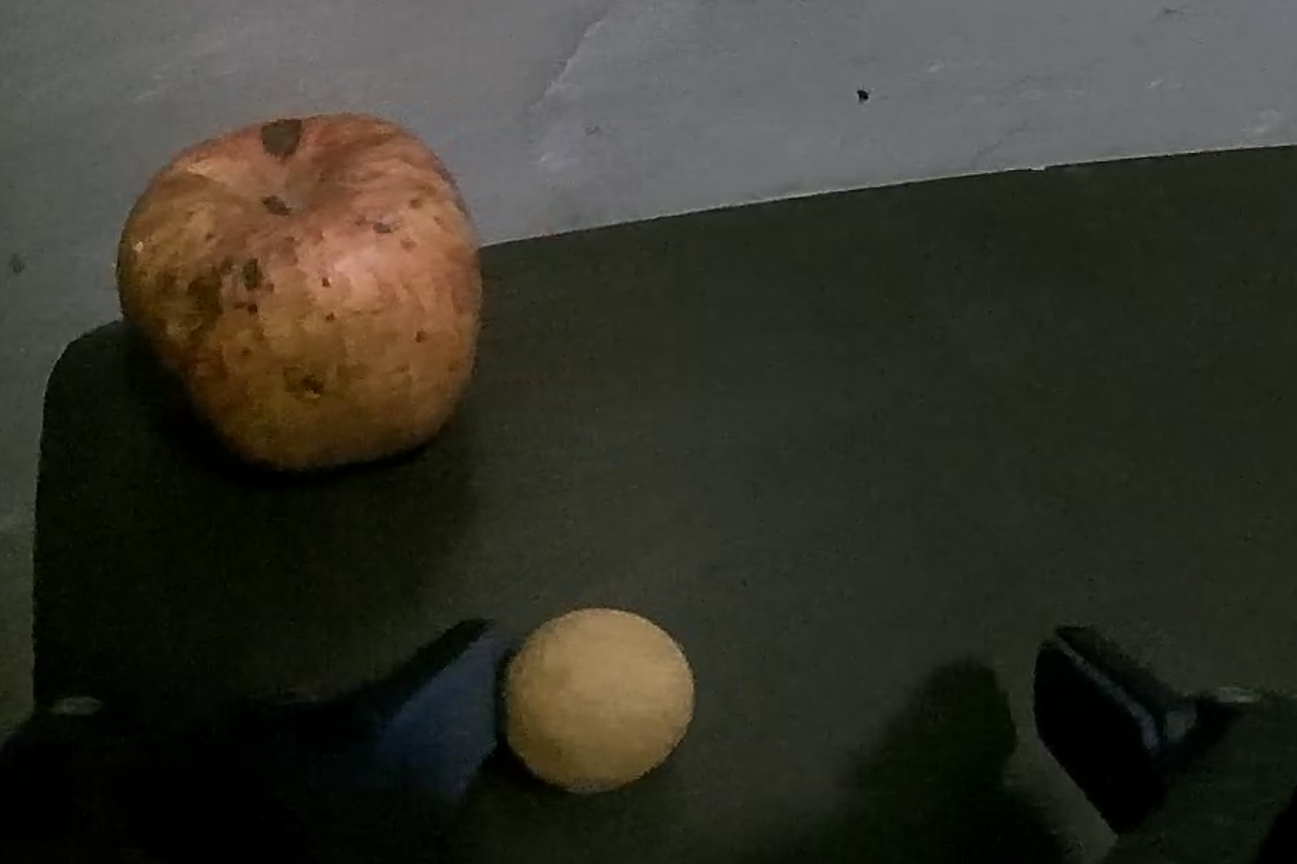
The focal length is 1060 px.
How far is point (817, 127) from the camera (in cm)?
27.5
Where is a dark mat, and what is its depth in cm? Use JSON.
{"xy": [1053, 423], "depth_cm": 19.1}
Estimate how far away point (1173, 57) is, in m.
0.313
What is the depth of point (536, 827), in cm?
12.7
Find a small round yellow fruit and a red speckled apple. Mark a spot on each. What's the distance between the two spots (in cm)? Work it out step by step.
Small round yellow fruit: at (599, 699), depth ≈ 12.6 cm
Red speckled apple: at (303, 292), depth ≈ 13.3 cm
Difference across the image ≈ 6.6 cm
Depth difference = 13.3 − 12.6 = 0.7 cm
Total distance = √(difference across the image² + depth difference²) = √(6.6² + 0.7²) = 6.6 cm
